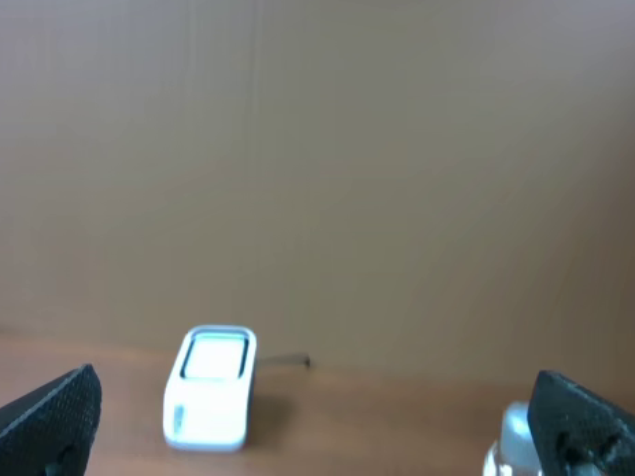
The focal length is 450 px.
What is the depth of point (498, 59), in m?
0.559
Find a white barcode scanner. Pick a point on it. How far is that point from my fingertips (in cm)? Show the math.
Where the fingertips would meet: pixel (314, 391), depth ≈ 9.5 cm
White barcode scanner: pixel (207, 393), depth ≈ 47.1 cm
Forward = object depth - fingertip depth = 47.1 - 9.5 = 37.6 cm
Right of the fingertips ≈ -11.4 cm
Down from the fingertips ≈ 14.1 cm
Distance = √(forward² + right² + down²) = √(37.6² + (-11.4)² + 14.1²) = 41.7 cm
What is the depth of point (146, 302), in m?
0.689
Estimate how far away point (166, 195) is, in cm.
65.5
